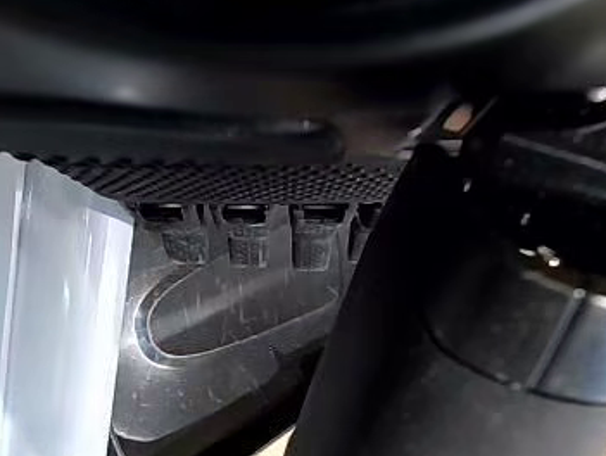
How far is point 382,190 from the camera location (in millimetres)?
100

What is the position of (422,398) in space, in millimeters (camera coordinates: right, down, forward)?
(16, 22, 66)

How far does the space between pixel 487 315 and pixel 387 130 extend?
1.00 inches

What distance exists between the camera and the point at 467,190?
0.06 m

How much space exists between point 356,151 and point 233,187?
0.03 meters

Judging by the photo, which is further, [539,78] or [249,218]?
[249,218]

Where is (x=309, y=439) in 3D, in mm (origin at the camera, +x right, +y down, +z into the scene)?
(1, 33, 78)

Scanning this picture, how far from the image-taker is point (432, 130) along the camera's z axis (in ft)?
0.22

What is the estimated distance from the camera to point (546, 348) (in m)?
0.06

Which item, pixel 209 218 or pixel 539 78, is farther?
pixel 209 218

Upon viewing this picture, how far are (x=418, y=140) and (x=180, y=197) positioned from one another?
5.1cm

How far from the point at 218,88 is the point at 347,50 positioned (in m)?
0.01

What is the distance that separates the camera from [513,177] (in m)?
0.06

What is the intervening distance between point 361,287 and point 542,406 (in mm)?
27

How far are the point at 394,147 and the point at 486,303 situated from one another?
23mm

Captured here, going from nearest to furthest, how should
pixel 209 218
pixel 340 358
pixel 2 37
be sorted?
1. pixel 2 37
2. pixel 340 358
3. pixel 209 218

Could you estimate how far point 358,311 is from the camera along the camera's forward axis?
7.2 centimetres

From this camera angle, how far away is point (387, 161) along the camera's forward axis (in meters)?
0.08

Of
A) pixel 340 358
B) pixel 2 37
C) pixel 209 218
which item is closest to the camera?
pixel 2 37

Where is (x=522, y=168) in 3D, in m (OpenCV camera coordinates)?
(0.026, -0.007, 0.063)

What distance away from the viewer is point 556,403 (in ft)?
0.20

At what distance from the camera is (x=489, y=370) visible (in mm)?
62
